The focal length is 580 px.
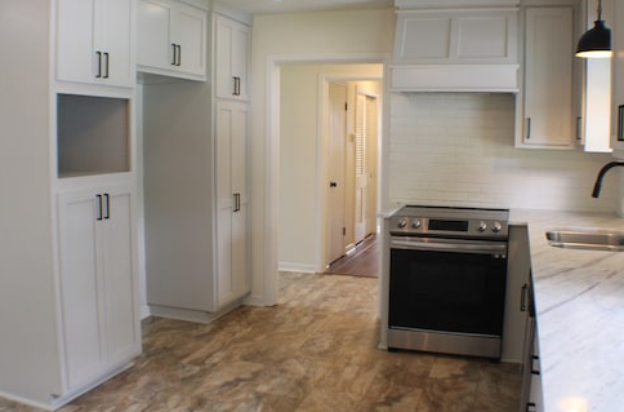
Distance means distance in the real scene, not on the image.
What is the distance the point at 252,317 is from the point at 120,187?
1.75 m

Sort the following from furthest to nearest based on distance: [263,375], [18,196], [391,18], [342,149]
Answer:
[342,149] > [391,18] > [263,375] > [18,196]

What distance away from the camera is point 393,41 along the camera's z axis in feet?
13.5

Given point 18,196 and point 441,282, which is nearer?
point 18,196

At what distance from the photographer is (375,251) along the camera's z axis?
7.33 metres

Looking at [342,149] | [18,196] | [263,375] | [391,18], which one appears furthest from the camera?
[342,149]

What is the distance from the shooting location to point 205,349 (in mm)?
3962

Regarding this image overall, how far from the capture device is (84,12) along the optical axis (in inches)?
117

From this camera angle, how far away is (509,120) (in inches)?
165

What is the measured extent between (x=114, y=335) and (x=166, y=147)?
1.52m

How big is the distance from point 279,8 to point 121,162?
180 centimetres

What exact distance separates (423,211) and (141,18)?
2.24 m

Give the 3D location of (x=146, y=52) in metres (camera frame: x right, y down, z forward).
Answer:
(-1.03, -0.96, 3.58)

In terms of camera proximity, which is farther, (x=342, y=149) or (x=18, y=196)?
(x=342, y=149)

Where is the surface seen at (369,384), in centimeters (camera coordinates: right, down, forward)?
(34, 104, 347)

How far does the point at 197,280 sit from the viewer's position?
14.5 feet

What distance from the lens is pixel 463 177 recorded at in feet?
14.1

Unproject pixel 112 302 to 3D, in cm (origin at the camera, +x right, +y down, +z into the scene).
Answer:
(-115, 56, 339)

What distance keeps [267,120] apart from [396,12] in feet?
4.45

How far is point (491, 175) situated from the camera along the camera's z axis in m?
4.26

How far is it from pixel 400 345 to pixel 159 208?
2.05m

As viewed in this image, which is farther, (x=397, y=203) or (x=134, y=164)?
(x=397, y=203)

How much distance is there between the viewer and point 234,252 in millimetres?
4630
